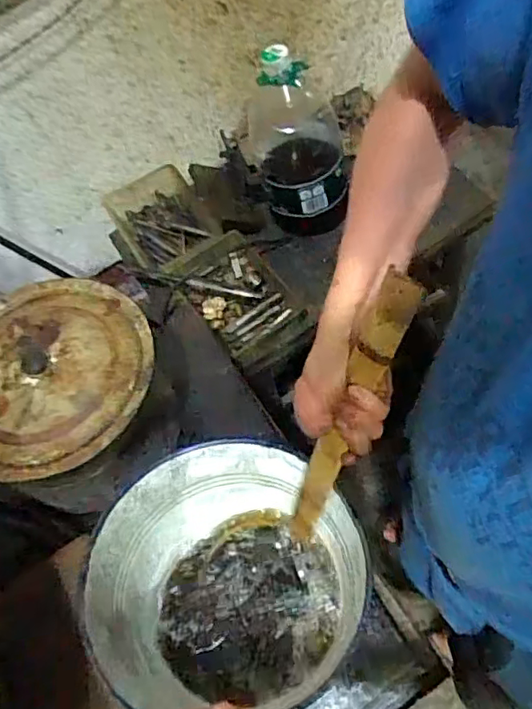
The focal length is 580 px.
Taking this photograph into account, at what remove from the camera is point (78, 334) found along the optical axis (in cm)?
72.2

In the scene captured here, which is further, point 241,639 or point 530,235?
point 241,639

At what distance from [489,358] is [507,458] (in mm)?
56

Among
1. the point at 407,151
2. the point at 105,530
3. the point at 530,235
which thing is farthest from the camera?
the point at 105,530

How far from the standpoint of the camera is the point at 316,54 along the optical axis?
146.5cm

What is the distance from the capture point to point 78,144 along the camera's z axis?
1.316 metres

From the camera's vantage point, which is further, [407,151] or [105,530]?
[105,530]

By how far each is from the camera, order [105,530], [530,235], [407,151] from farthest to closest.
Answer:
[105,530] → [407,151] → [530,235]

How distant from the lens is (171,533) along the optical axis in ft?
2.065

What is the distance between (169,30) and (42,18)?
0.254 meters

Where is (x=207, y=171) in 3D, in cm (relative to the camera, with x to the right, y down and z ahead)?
(-11.7, -39.5, 128.6)

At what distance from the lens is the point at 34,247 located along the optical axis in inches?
56.04

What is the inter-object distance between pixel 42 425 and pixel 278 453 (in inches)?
11.10

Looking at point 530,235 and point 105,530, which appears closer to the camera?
point 530,235

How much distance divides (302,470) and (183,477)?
122 millimetres

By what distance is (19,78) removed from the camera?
1131 millimetres

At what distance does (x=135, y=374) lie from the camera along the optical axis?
0.690 m

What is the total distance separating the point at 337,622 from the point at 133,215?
1008 mm

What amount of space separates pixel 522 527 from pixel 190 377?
587 mm

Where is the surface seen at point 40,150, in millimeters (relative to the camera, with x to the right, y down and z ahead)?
(-463, -427, 1276)

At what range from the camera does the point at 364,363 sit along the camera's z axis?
433 millimetres

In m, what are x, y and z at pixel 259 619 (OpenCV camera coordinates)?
(-0.002, 0.274, 0.599)

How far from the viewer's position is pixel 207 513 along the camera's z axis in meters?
0.649
